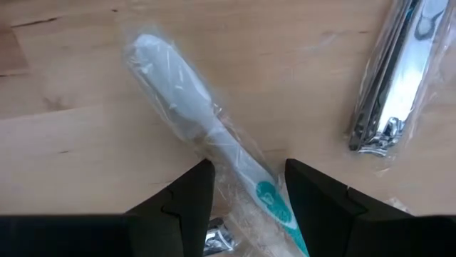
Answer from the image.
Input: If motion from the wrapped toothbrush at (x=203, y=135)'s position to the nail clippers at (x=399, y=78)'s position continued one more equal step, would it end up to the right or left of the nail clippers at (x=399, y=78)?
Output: Right.
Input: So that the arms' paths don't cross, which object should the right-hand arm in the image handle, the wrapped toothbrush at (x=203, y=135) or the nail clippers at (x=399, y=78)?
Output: The nail clippers.
